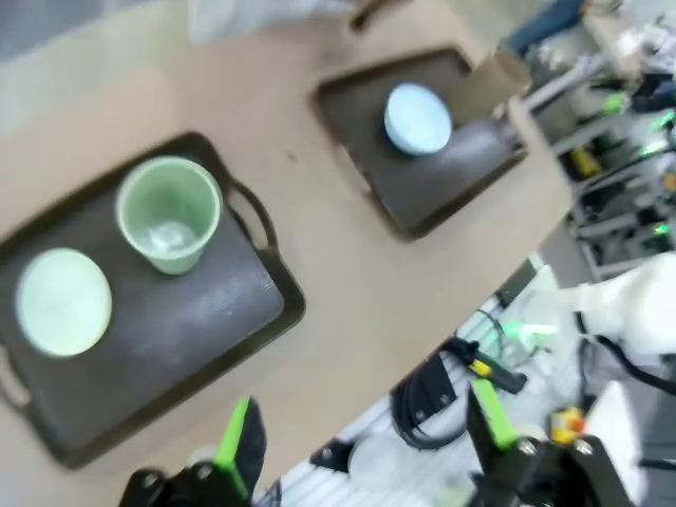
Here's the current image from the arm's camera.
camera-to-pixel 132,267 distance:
42 cm.
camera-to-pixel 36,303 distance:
35 cm.
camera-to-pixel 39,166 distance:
39 cm.
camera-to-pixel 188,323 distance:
44 cm.
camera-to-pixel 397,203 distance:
58 cm.
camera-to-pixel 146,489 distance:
8 cm.
